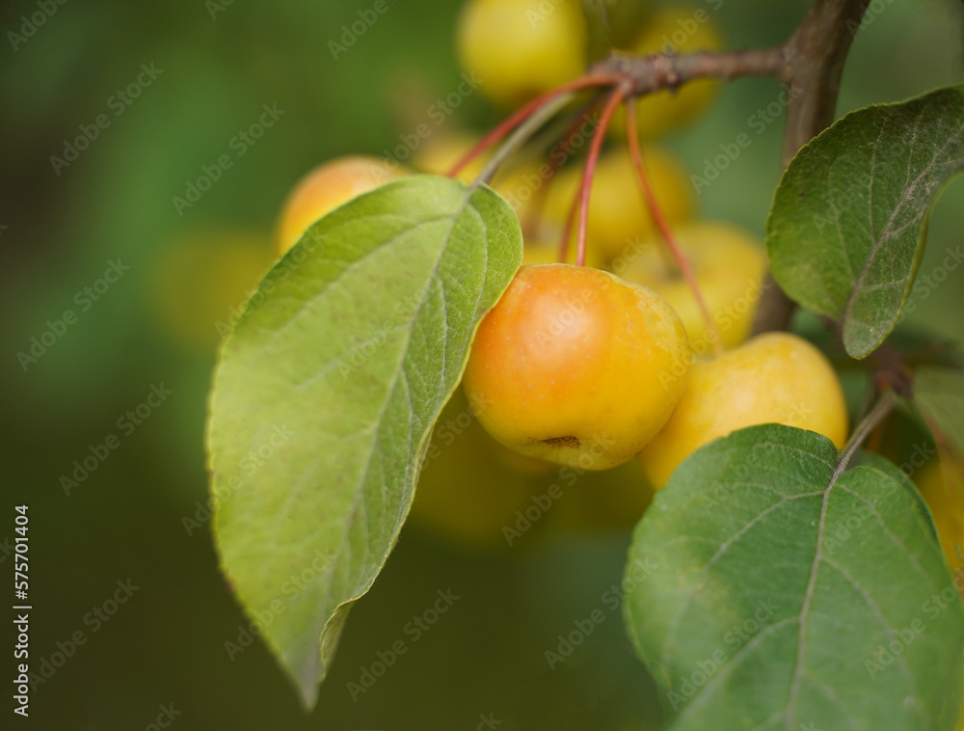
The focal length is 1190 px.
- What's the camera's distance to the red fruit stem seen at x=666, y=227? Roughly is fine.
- 160 mm
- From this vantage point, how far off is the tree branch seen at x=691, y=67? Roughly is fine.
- 159 mm
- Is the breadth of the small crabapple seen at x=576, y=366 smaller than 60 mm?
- yes
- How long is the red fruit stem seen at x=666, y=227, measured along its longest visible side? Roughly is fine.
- 36 mm
